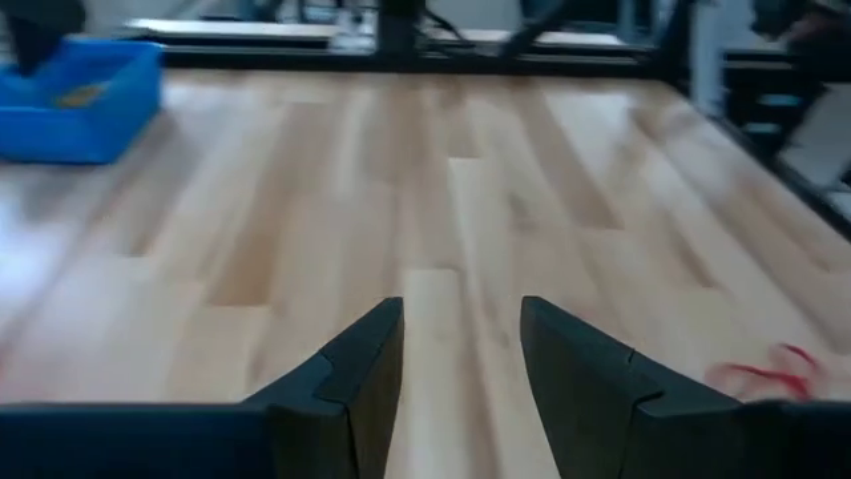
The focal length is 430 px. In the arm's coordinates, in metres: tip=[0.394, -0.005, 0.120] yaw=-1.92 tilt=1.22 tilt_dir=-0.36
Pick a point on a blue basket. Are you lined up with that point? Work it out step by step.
Blue basket: pixel (84, 135)
Going straight down, the gripper lands: below the image
Offset right in the image ≈ -0.287 m
Offset up in the image ≈ 0.251 m
Image right, in the arm's axes = (cos(yaw), sin(yaw)) = (cos(-1.92), sin(-1.92)) = (-0.342, -0.940)
Image up, in the arm's axes = (-sin(yaw), cos(yaw)) = (0.940, -0.342)
Move = offset right × image right + offset up × image up = -0.287 × (-0.342, -0.940) + 0.251 × (0.940, -0.342) = (0.334, 0.184) m
Target = tip + move = (0.394, -0.005) + (0.334, 0.184) = (0.728, 0.179) m
Length of the move = √(0.334² + 0.184²) = 0.381 m
Lined up (within 0.02 m)? 0.381 ≥ 0.02, so no
